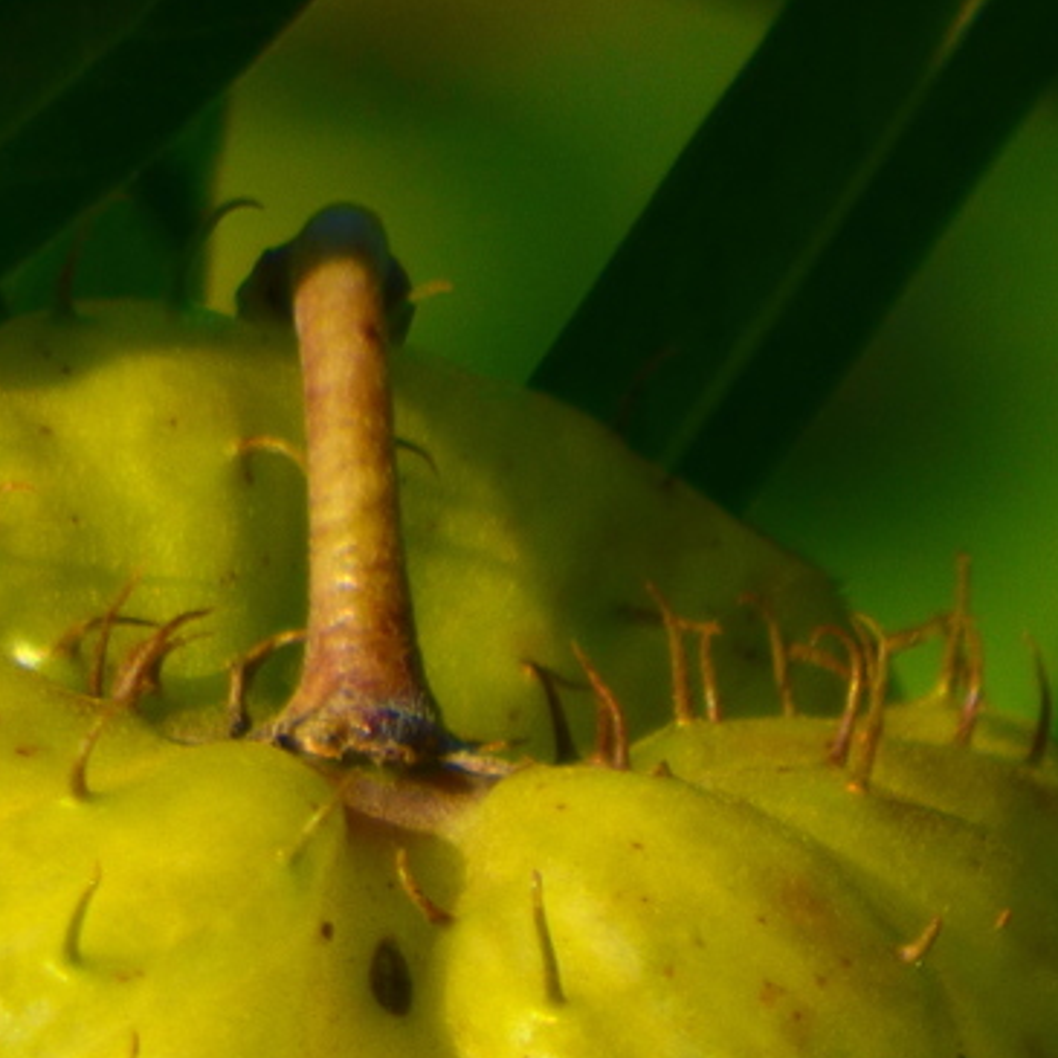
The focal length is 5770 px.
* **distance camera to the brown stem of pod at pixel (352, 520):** 19.3 cm
